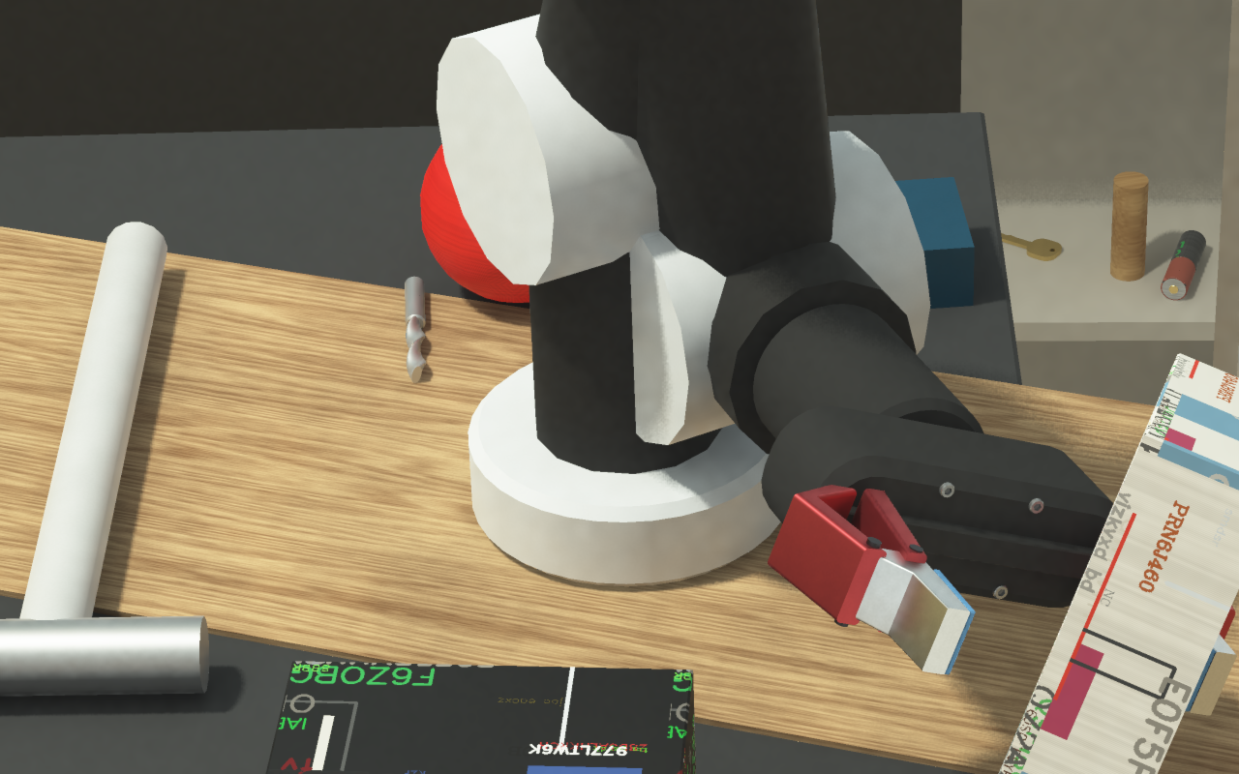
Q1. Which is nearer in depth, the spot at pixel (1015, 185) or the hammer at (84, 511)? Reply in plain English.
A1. In this photo, of the spot at pixel (1015, 185) and the hammer at (84, 511), the one closer to the camera is the hammer at (84, 511).

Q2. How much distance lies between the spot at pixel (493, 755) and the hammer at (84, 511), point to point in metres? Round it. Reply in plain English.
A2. A straight line from the spot at pixel (493, 755) to the hammer at (84, 511) would be 0.3 m long.

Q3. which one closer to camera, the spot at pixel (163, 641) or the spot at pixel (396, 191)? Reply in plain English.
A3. Checking the spot at pixel (163, 641) against the spot at pixel (396, 191), the one with less depth is the spot at pixel (163, 641).

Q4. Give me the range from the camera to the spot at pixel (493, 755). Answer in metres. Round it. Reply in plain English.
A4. The camera is separated from the spot at pixel (493, 755) by 1.3 m.

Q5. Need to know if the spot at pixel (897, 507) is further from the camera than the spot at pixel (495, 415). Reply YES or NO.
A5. NO

